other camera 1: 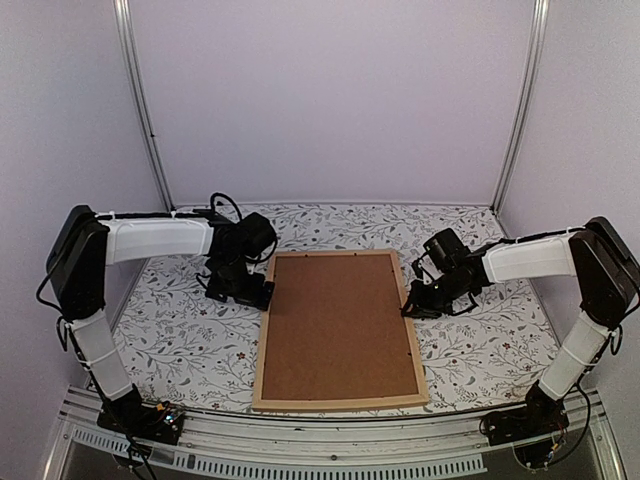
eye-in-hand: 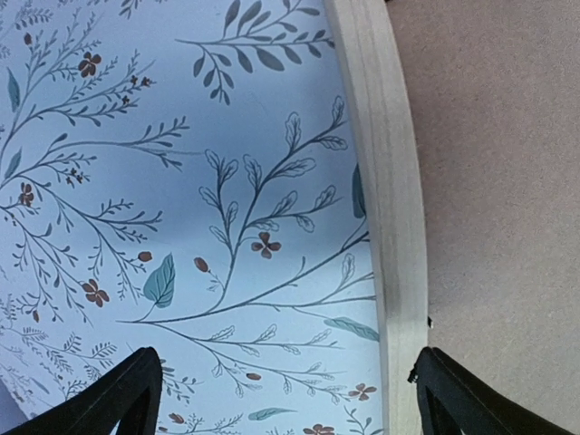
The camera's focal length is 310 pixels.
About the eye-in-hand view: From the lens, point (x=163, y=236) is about fourteen centimetres away.
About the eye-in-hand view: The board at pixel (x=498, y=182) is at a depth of eleven centimetres.
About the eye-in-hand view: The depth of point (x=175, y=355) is sixteen centimetres.
